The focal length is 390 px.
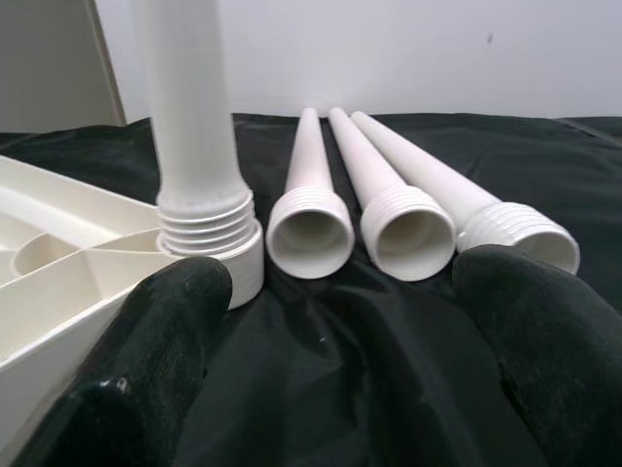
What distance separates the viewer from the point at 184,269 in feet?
0.277

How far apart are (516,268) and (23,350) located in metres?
0.159

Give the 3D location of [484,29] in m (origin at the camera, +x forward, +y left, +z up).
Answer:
(0.562, -0.251, 0.284)

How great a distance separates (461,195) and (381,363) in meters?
0.135

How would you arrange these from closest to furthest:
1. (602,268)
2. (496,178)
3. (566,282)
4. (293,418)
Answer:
1. (566,282)
2. (293,418)
3. (602,268)
4. (496,178)

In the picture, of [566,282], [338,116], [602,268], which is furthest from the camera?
[338,116]

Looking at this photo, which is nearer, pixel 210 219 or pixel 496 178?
pixel 210 219

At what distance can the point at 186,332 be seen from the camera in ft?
0.237

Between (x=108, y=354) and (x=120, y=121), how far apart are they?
0.737m

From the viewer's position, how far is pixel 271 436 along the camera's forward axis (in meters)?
0.152

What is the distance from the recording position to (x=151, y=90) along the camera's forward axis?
179mm

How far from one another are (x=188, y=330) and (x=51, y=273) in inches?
6.03

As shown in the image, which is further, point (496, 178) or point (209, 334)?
point (496, 178)

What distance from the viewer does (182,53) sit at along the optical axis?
0.551ft

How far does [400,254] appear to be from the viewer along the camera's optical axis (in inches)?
10.20

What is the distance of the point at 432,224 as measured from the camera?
0.253 meters

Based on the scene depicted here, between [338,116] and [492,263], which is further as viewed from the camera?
[338,116]

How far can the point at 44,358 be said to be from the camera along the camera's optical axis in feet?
0.476

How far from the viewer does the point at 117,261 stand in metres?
0.199

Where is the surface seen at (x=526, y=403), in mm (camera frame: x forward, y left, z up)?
(72, -40, -33)

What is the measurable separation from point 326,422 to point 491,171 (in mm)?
329

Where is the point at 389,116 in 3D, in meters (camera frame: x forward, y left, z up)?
(0.611, -0.123, 0.172)

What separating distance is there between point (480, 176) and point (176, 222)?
310 mm
